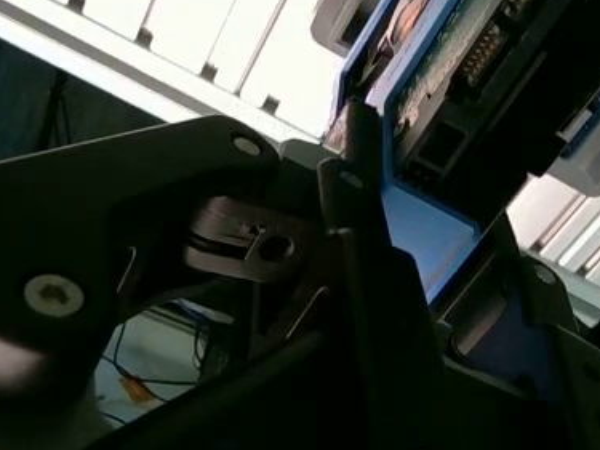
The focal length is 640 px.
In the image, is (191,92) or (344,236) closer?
(344,236)

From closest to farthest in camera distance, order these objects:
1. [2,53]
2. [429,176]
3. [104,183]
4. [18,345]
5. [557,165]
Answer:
[18,345]
[104,183]
[429,176]
[557,165]
[2,53]

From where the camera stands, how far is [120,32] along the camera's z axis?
370 mm

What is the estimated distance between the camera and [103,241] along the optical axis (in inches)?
3.29

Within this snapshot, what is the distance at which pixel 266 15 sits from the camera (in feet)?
1.155

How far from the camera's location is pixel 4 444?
0.070 metres

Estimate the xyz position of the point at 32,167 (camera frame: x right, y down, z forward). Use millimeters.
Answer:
(-36, -8, 90)

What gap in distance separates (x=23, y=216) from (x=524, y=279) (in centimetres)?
8.8

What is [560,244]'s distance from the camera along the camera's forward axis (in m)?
0.406

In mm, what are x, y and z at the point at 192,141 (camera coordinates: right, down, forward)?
(-18, -14, 108)

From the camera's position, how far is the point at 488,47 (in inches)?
4.79

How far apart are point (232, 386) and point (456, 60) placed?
3.31 inches

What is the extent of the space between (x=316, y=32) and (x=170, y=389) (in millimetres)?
1279

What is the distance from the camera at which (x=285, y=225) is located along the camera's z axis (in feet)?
0.368

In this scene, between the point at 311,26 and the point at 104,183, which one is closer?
the point at 104,183

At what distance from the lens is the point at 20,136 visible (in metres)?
1.347

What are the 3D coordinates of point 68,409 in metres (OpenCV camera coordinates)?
(-0.026, 0.021, 0.076)

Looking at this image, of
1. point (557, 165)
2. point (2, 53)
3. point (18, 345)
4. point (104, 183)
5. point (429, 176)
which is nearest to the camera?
point (18, 345)

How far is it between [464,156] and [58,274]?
85 mm

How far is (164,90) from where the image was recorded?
0.384m

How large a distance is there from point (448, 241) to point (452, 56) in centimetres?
3.9

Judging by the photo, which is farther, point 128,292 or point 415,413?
point 128,292

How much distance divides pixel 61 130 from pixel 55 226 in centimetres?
125.4
